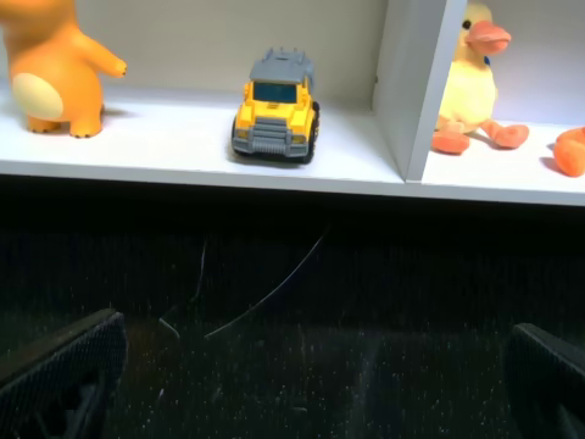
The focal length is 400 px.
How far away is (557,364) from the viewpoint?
0.256 ft

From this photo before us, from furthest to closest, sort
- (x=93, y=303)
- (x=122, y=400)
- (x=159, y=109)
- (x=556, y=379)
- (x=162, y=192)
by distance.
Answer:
(x=162, y=192)
(x=159, y=109)
(x=93, y=303)
(x=122, y=400)
(x=556, y=379)

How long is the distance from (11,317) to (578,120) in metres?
0.580

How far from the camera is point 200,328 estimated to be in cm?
28.4

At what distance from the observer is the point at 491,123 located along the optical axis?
0.371 meters

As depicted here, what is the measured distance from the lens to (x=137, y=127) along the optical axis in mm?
358

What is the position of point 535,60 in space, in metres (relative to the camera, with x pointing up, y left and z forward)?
(0.162, -0.248, 0.396)

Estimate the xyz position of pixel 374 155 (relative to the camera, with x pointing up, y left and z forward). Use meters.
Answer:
(0.055, -0.071, 0.338)

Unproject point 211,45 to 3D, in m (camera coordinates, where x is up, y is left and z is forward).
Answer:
(0.194, 0.090, 0.440)

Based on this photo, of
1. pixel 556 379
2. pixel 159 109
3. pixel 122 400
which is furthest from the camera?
pixel 159 109

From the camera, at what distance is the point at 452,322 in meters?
0.302

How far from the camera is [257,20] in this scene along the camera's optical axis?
42.3 centimetres

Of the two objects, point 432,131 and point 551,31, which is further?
point 551,31

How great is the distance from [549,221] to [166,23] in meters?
0.470

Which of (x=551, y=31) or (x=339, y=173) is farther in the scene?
(x=551, y=31)

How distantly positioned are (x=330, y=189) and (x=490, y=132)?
0.179 m

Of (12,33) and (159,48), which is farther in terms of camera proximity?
(159,48)

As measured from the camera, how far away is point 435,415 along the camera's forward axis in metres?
0.239

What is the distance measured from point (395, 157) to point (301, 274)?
0.414 ft

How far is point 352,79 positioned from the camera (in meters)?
0.458

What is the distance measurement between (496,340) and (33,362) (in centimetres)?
30.2

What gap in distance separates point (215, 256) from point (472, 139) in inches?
10.43

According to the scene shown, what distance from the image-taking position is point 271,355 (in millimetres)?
269
